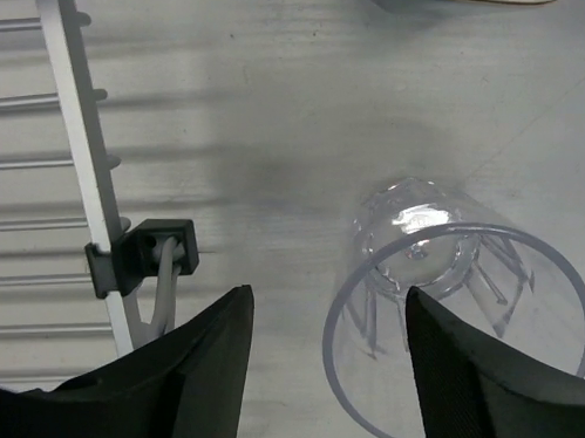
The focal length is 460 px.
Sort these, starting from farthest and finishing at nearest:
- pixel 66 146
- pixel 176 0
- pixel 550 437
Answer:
1. pixel 66 146
2. pixel 176 0
3. pixel 550 437

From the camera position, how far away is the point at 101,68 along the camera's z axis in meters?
0.207

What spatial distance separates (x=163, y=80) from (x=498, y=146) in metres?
0.152

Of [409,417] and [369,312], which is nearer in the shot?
[369,312]

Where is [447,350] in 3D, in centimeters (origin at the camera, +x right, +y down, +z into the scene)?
(3.0, 2.5, 8.6)

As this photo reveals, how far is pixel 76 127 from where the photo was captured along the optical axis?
145mm

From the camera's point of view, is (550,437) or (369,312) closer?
(550,437)

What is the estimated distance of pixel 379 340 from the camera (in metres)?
0.241

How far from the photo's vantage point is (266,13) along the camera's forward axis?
7.62 inches

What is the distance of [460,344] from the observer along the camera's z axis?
0.284ft

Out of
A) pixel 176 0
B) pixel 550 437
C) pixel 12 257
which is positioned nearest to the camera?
pixel 550 437

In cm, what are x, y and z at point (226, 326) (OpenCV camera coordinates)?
(-1.4, 2.4, 10.4)

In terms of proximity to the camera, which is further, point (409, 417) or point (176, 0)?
point (409, 417)

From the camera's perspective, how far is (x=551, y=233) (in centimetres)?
21.4

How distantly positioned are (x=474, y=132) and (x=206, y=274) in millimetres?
146

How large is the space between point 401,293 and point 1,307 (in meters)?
0.210

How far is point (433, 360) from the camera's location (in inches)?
3.77

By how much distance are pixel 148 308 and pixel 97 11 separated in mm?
142

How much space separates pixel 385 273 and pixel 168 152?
0.118 meters

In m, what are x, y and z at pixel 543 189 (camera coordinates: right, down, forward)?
(0.118, -0.014, 0.207)

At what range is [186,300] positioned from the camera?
0.796 feet

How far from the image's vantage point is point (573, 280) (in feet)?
0.726

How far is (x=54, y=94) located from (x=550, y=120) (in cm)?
22.2
